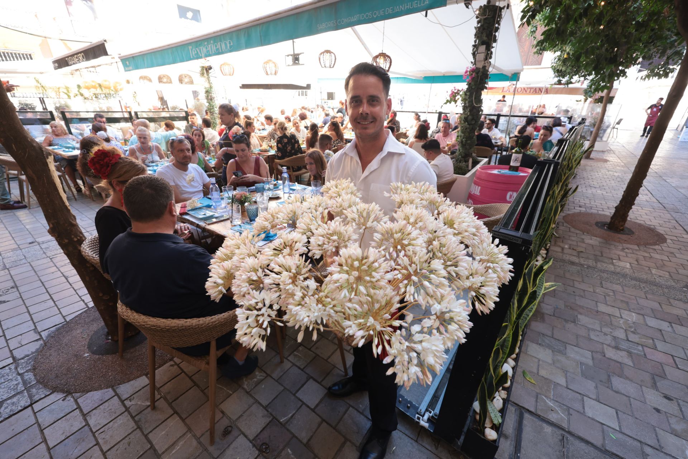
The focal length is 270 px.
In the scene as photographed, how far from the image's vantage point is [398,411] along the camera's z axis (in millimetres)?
2006

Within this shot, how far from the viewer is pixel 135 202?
5.41 ft

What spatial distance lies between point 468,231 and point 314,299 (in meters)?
0.50

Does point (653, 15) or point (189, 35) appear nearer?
point (653, 15)

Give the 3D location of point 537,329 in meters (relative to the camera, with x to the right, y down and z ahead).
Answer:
(2.00, 1.03, 2.77)

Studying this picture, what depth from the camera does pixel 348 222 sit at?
0.94 meters

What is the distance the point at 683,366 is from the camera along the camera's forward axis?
94.3 inches

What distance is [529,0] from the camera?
338cm

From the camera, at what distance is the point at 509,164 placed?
5.72 metres

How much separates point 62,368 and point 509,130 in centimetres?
1329

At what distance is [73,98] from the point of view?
9836 millimetres

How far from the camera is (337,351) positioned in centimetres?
258

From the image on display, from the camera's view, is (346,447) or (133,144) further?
(133,144)

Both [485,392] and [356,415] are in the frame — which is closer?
[485,392]

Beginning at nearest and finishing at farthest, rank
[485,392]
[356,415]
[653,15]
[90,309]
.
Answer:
[485,392], [356,415], [90,309], [653,15]

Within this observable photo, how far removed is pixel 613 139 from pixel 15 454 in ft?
88.5

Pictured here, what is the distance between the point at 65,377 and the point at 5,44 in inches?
1013

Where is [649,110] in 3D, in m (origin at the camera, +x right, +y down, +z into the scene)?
(18.54, -7.21, 16.30)

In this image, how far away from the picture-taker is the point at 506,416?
202 cm

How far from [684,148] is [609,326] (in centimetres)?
1920

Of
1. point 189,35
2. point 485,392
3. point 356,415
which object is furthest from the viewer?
point 189,35

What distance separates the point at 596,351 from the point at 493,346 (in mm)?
2081

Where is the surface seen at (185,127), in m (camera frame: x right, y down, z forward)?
(-5.64, -3.64, 9.55)
